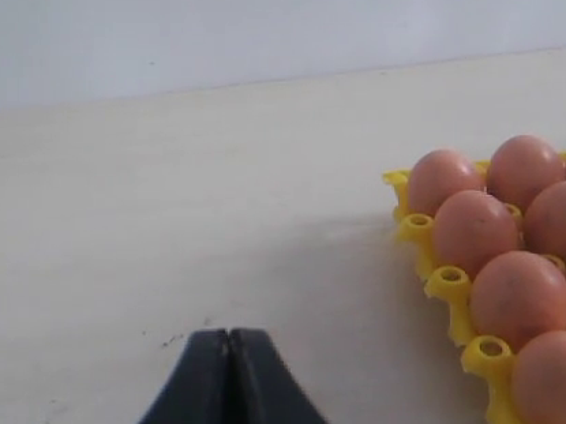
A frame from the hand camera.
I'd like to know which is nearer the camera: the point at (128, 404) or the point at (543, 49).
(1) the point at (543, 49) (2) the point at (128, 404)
2
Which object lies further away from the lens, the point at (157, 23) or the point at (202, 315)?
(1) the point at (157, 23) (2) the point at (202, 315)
1
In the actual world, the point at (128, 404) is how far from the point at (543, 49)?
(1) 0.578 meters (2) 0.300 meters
1
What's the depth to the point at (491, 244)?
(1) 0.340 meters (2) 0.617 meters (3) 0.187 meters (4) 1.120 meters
1
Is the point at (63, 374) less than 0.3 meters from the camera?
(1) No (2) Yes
1
